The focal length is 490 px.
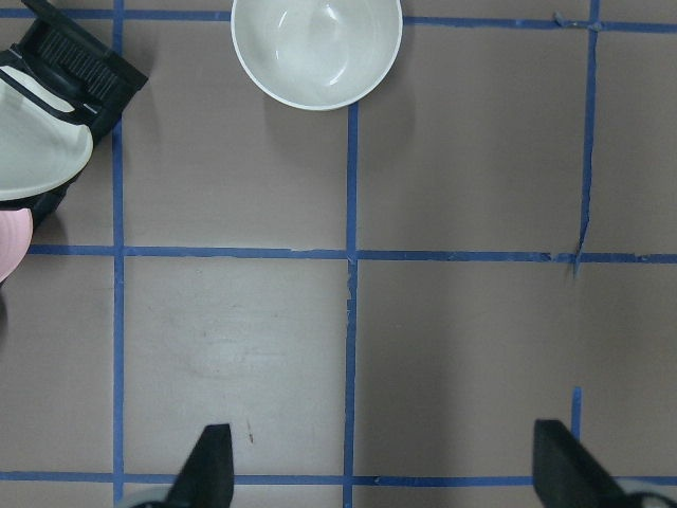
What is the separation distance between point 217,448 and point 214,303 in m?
0.390

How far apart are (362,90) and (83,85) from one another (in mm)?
273

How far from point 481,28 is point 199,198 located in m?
0.335

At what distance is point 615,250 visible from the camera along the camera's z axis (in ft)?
1.677

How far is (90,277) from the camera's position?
503 mm

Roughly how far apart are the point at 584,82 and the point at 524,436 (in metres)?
0.374

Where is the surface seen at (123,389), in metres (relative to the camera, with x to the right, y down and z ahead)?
(-0.227, 0.139, 0.510)

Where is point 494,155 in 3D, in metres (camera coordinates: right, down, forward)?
(0.157, -0.104, 0.504)

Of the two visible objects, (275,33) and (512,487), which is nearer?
(275,33)

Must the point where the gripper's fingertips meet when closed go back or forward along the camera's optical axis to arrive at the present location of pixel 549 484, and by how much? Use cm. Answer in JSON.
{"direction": "back", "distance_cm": 2.7}

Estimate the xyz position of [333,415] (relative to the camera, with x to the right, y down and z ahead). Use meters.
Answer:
(-0.008, 0.167, 0.515)

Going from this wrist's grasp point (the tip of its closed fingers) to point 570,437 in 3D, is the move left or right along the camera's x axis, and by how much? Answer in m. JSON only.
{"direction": "right", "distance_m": 0.049}

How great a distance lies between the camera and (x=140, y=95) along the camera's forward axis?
49.5cm

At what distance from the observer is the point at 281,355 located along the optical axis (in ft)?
1.676

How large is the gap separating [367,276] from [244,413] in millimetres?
192

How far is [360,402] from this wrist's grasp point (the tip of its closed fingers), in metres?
0.367

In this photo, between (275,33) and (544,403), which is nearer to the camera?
(275,33)

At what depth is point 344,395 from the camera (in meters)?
0.514

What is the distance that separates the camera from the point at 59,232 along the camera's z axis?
0.500 metres

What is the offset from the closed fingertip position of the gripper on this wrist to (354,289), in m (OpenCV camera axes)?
(0.002, -0.023, 0.349)

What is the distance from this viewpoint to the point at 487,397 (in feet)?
1.695

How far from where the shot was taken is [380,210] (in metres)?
0.505

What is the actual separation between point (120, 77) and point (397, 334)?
0.373 meters

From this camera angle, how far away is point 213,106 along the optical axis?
0.497m

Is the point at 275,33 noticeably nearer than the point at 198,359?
Yes
